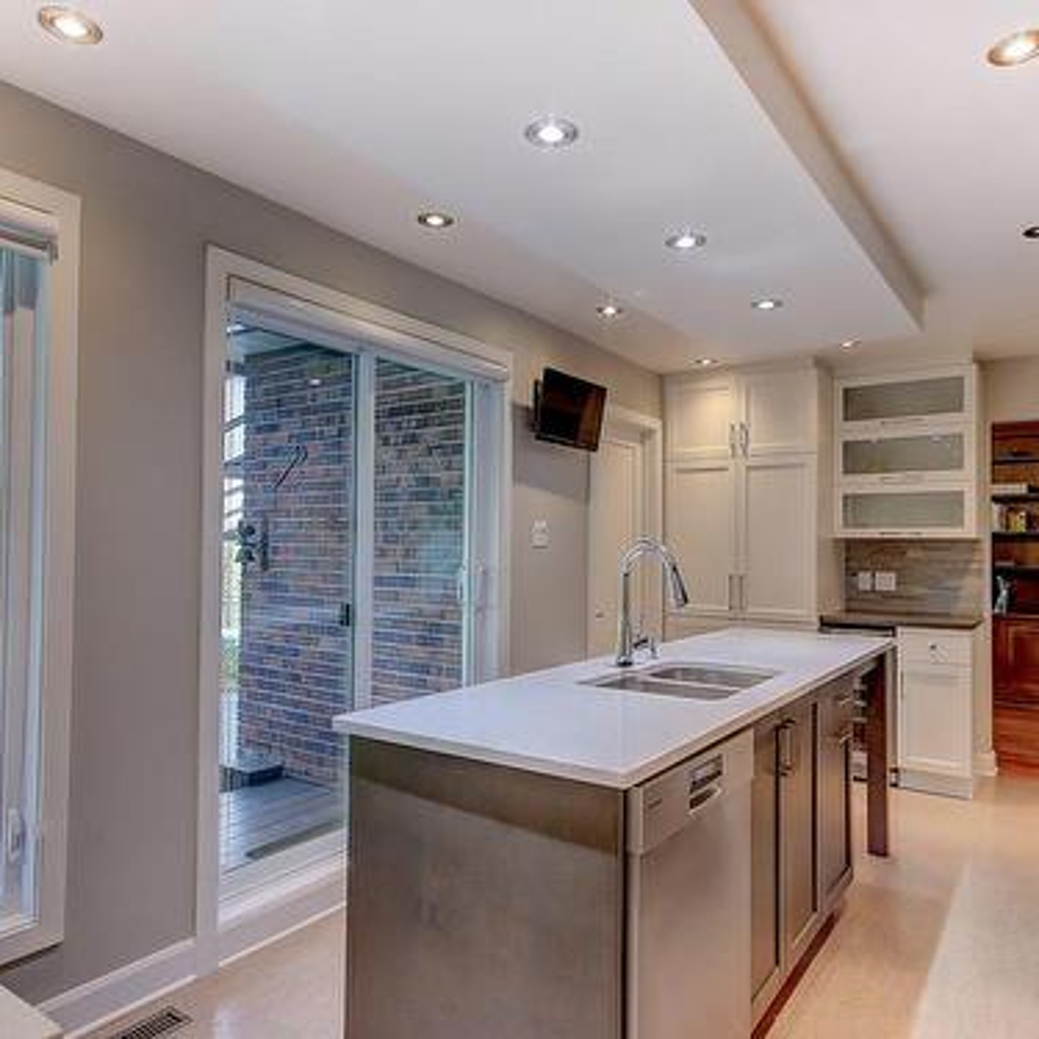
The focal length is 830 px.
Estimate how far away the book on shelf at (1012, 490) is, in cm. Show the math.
Endpoints: (989, 490), (1030, 487)
Real size ~ 33.5 cm
Apparent size = sqrt((1030 - 989)**2 + (490 - 487)**2) = 41 px
Depth = focal length * real size / apparent size = 830 * 33.5 / 41 = 678.2 cm
